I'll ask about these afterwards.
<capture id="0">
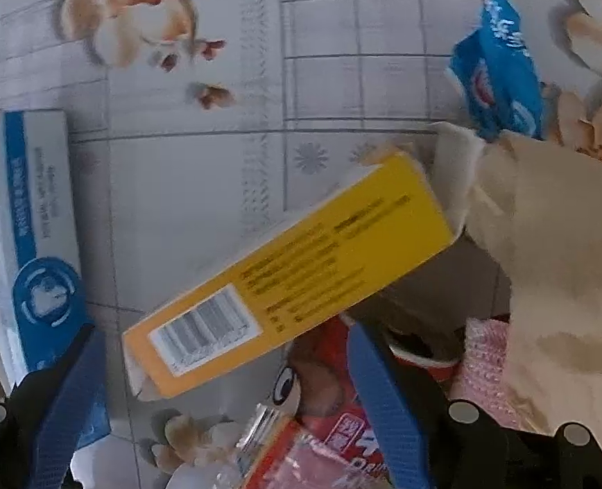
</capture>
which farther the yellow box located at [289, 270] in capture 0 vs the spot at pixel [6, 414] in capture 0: the yellow box located at [289, 270] in capture 0
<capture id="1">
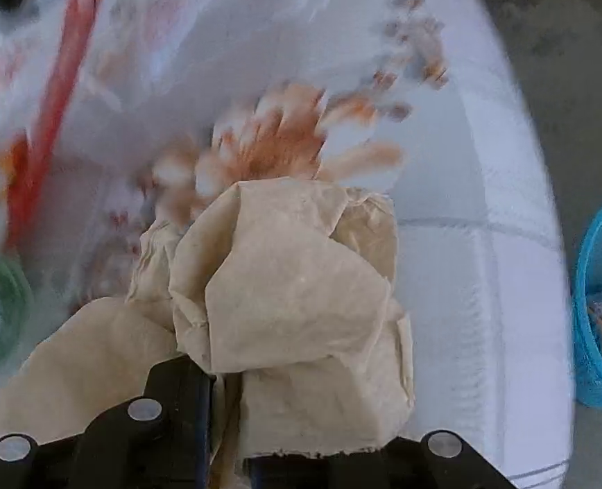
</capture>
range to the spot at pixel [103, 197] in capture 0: 223 mm
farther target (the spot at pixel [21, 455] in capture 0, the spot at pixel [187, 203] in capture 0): the spot at pixel [187, 203] in capture 0
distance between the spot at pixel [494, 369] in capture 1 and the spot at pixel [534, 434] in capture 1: 31 mm
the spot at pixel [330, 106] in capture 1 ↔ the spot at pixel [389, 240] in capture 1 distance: 109 mm
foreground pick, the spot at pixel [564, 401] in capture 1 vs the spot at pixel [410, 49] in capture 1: the spot at pixel [564, 401] in capture 1
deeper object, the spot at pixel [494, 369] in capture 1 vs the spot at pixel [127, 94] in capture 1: the spot at pixel [127, 94] in capture 1
